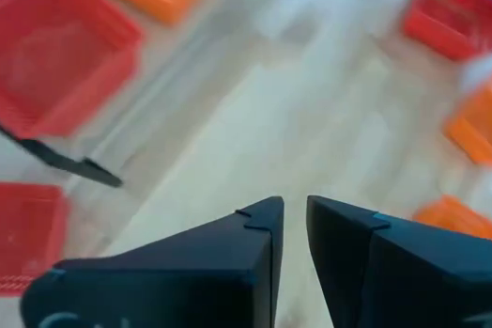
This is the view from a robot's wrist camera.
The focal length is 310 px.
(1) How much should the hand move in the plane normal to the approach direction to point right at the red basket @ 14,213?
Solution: left by 30.2 centimetres, down by 12.0 centimetres
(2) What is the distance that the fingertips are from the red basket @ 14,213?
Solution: 38.7 centimetres
